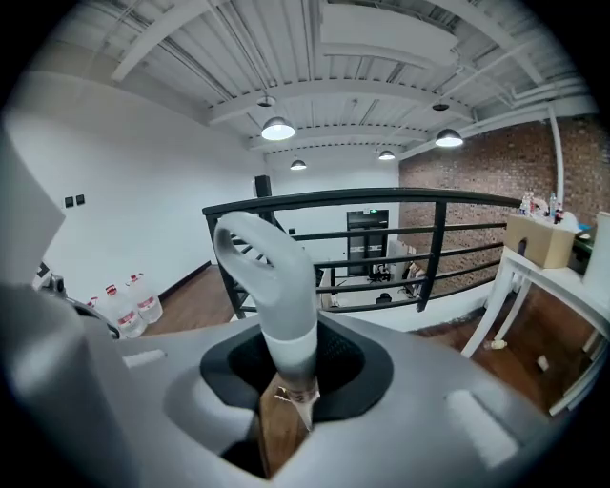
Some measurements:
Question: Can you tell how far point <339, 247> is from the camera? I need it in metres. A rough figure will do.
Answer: about 6.3 m

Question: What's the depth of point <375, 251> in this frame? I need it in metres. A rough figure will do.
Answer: about 6.4 m

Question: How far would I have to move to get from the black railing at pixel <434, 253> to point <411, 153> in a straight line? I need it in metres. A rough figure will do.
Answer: about 5.6 m

